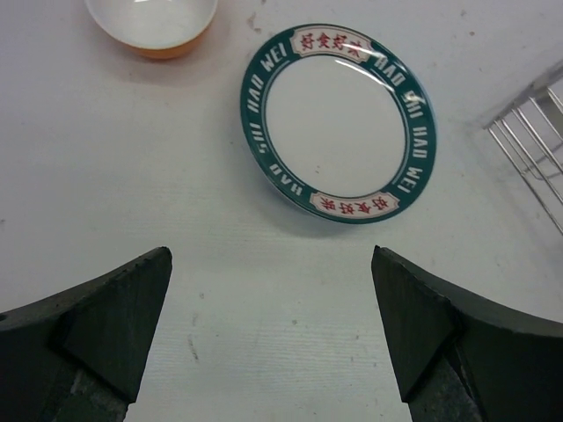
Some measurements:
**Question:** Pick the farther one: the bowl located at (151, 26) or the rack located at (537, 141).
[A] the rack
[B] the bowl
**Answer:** [A] the rack

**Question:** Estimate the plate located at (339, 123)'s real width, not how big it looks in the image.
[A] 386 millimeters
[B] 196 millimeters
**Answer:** [B] 196 millimeters

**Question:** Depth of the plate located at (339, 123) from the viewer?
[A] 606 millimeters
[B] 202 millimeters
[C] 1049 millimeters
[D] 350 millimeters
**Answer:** [D] 350 millimeters

